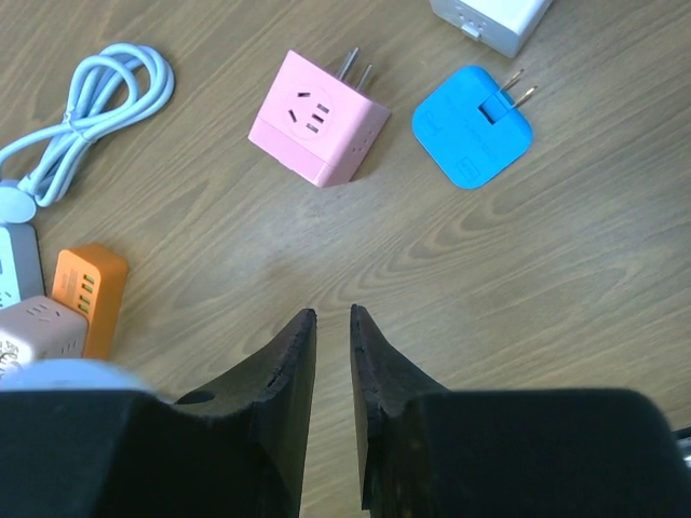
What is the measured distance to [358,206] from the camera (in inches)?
12.34

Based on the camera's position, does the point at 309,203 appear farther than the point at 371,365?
Yes

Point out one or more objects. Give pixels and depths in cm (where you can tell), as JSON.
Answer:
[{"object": "pink cube adapter", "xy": [319, 120], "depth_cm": 24.6}, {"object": "flat blue adapter", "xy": [472, 128], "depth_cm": 26.4}, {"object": "white block", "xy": [491, 19], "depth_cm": 21.0}, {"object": "coiled light-blue cable", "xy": [103, 91]}]

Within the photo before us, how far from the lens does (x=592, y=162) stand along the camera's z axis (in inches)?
10.33

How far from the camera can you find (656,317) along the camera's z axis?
0.890ft

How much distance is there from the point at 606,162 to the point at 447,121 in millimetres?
101

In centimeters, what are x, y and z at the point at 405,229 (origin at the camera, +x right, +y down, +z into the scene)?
(4.2, -2.3, 30.7)

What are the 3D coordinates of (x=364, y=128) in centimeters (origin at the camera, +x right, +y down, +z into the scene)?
(1.0, -8.0, 25.7)

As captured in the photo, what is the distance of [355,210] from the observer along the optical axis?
0.315 m

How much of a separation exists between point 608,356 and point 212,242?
0.309m

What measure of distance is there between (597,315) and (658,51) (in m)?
0.162

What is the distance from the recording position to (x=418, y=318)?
1.048ft

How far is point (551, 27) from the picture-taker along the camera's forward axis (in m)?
0.253

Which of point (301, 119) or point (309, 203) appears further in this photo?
point (309, 203)

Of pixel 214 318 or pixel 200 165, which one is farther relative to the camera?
pixel 214 318

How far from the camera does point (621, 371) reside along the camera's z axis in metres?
0.285

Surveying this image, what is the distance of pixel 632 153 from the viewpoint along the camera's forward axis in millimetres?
255

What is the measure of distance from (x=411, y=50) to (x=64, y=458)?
298 millimetres
